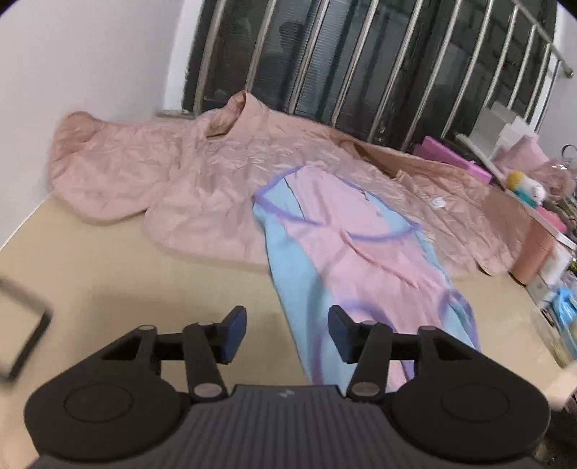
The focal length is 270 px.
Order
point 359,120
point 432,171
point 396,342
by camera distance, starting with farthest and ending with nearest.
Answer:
point 359,120 → point 432,171 → point 396,342

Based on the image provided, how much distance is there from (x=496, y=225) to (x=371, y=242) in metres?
0.400

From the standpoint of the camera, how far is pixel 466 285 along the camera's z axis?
1.209 feet

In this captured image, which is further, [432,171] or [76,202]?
[432,171]

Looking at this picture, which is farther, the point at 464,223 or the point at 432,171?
the point at 432,171

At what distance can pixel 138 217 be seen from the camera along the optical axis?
0.290m

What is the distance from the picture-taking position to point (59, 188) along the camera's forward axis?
0.265m

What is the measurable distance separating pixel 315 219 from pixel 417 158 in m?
0.412

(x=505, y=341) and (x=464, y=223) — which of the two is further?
(x=464, y=223)

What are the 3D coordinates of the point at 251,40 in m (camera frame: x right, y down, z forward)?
(-0.105, -0.576, 0.586)

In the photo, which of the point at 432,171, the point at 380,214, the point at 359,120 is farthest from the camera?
the point at 359,120

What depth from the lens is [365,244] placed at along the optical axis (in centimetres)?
36.0

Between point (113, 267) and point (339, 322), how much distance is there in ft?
0.726

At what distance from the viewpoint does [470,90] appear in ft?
2.229

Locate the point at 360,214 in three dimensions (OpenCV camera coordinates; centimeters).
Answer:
(11.6, -5.4, 42.7)

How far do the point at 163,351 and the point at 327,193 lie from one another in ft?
1.316

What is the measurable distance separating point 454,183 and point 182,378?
2.372 ft

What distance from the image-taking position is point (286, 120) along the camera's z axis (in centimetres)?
68.4

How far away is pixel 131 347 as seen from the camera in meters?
0.078

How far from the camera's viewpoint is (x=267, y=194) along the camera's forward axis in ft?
1.273

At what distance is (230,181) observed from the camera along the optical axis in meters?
0.388

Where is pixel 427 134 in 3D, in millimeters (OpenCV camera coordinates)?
(487, -398, 801)

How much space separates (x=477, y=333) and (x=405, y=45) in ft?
2.577
